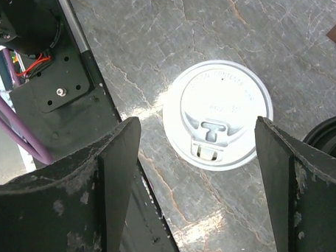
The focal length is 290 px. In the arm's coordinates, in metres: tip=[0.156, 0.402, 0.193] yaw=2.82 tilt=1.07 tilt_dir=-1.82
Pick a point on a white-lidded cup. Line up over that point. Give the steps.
White-lidded cup: pixel (217, 105)
Where the gripper would land: (211, 129)
Gap right in the picture ~ 0.006 m
Gap up in the picture ~ 0.018 m
Picture right, in the arm's axes = (cos(yaw), sin(yaw)) = (cos(2.82), sin(2.82)) = (-0.949, 0.316)
Picture up, in the arm's axes = (-sin(yaw), cos(yaw)) = (-0.316, -0.949)
Move = gap right * picture right + gap up * picture up = 0.006 * (-0.949, 0.316) + 0.018 * (-0.316, -0.949) = (-0.011, -0.015) m
Goal = tip + move = (0.156, 0.402) + (-0.011, -0.015) = (0.145, 0.387) m
Length of the move = sqrt((-0.011)**2 + (-0.015)**2) = 0.019 m
Already lined up (within 0.02 m)? 0.019 < 0.02, so yes
